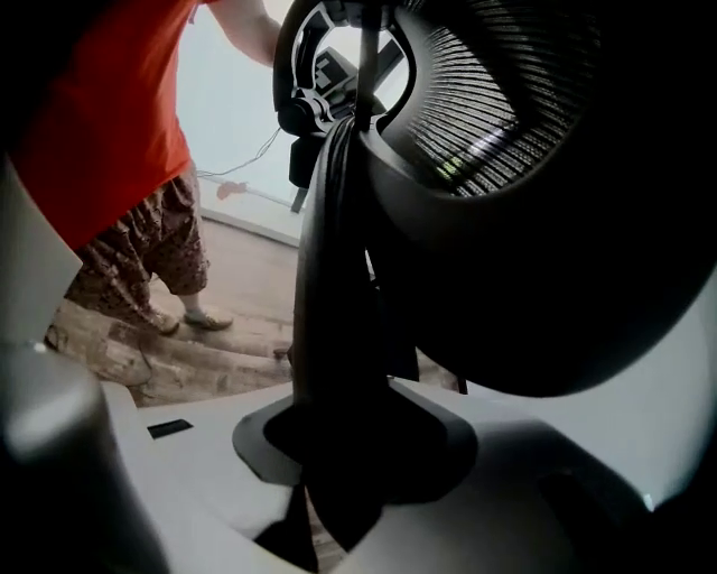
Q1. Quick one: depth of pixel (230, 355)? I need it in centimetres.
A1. About 69.2 centimetres.

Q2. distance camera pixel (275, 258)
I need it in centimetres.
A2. About 109.8 centimetres.

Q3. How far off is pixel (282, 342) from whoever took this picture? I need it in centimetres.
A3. About 88.6 centimetres.

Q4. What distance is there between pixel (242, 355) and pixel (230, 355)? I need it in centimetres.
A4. About 6.3 centimetres.

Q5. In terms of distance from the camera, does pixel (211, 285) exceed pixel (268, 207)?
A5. No.

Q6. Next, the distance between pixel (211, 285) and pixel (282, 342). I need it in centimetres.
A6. About 52.9 centimetres.

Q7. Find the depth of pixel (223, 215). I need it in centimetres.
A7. About 95.3 centimetres.

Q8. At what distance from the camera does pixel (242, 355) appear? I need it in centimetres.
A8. About 72.9 centimetres.

